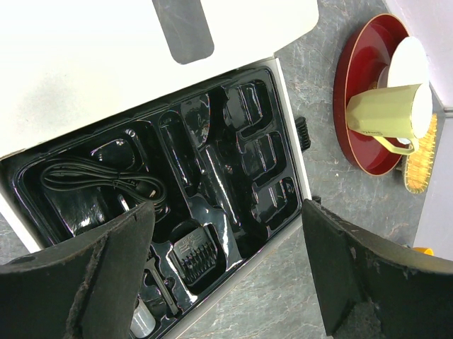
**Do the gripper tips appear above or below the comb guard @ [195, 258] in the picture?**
In the picture, the gripper tips are above the comb guard @ [195, 258].

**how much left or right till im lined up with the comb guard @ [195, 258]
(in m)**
I'd say 0.034 meters left.

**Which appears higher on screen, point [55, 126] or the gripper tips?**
In the 2D image, point [55, 126] appears higher than the gripper tips.

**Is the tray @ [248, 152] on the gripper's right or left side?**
The tray @ [248, 152]? right.

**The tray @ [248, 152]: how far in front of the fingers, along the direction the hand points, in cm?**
Something like 13.3 centimeters.

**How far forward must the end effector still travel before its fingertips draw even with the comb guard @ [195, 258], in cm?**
Around 2.8 centimeters to go.

